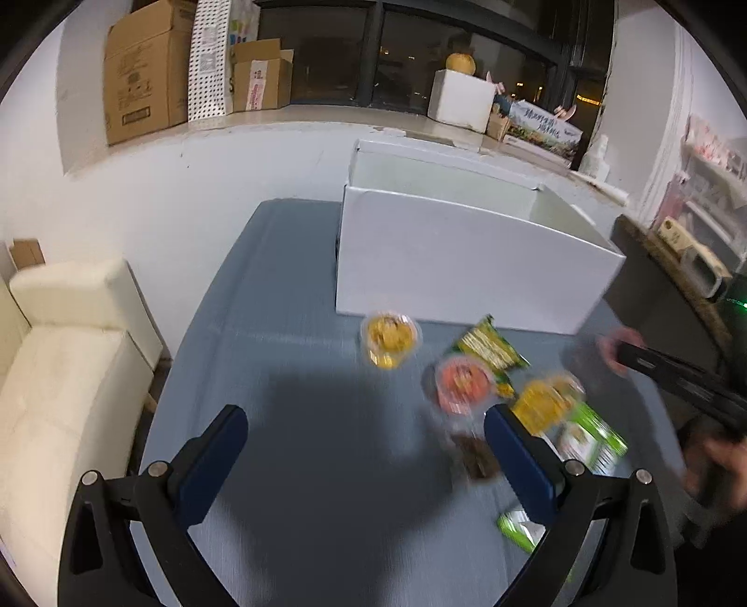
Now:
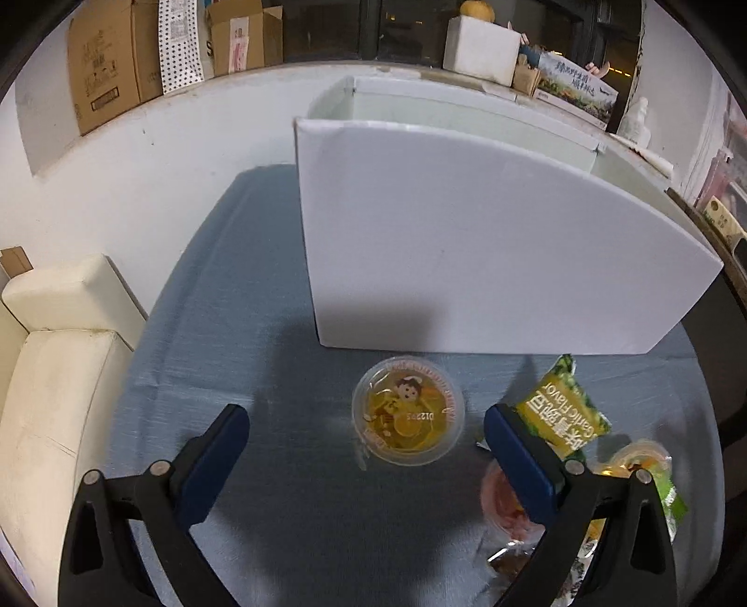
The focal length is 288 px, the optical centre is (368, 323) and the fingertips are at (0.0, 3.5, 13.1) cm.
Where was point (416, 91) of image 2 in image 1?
[405, 152]
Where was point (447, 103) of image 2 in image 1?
[425, 162]
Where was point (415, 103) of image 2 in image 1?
[403, 161]
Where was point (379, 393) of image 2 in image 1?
[375, 324]
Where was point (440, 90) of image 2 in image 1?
[422, 152]
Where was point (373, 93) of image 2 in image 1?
[373, 152]
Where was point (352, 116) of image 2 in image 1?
[358, 172]
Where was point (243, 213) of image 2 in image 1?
[272, 232]
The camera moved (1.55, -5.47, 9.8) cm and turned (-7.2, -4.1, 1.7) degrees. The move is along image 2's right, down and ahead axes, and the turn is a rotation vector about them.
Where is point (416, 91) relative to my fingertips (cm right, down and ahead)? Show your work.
Same point in image 1: (405, 152)
Lens distortion: too large to triangulate
Estimated depth ≈ 19.4 cm
Right of the camera ≈ 4.4 cm
Down from the camera ≈ -20.8 cm
From the fingertips = (right, down, depth) - fingertips = (4.4, -20.8, 19.4) - (0.0, 3.5, 13.1) = (4.4, -24.3, 6.3) cm
Between the fingers? no
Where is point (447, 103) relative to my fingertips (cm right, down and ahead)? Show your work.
Same point in image 1: (425, 162)
Lens distortion: too large to triangulate
Estimated depth ≈ 19.9 cm
Right of the camera ≈ 7.3 cm
Down from the camera ≈ -20.1 cm
From the fingertips = (right, down, depth) - fingertips = (7.3, -20.1, 19.9) - (0.0, 3.5, 13.1) = (7.3, -23.6, 6.8) cm
Between the fingers? no
